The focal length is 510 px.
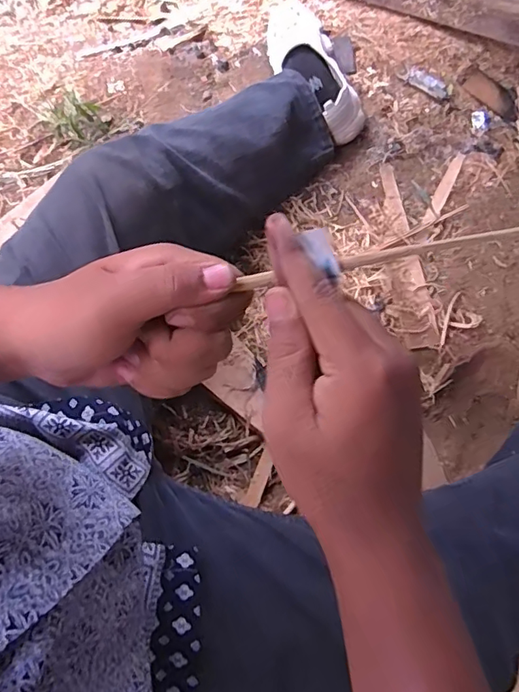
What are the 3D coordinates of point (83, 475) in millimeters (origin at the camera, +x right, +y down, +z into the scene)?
(-130, 94, 390)

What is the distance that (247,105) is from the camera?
0.707 meters

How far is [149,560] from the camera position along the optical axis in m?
0.442

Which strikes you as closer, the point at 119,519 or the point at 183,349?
the point at 183,349

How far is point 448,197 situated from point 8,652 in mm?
823

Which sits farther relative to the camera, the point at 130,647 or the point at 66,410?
the point at 66,410

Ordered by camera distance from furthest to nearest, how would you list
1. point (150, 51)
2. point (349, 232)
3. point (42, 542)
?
point (150, 51), point (349, 232), point (42, 542)

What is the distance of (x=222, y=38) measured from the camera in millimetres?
993

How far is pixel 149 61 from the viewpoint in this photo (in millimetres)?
997

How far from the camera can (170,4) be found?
1.118 meters

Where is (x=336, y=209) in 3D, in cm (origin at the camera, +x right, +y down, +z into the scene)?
(12.9, -22.9, 81.6)

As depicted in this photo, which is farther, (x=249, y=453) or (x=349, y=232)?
(x=349, y=232)

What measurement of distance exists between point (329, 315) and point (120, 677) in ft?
0.940

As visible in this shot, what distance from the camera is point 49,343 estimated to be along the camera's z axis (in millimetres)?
253

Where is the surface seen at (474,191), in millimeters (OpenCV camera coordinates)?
(369, -267, 837)

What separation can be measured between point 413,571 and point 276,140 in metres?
0.628

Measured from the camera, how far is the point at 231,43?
0.979m

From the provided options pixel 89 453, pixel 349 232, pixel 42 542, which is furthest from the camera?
pixel 349 232

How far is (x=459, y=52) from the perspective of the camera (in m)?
0.903

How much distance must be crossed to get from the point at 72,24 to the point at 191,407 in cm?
104.3

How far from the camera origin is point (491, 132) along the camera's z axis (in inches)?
34.23

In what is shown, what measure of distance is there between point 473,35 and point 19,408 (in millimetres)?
1000

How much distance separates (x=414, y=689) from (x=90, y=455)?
1.070 ft
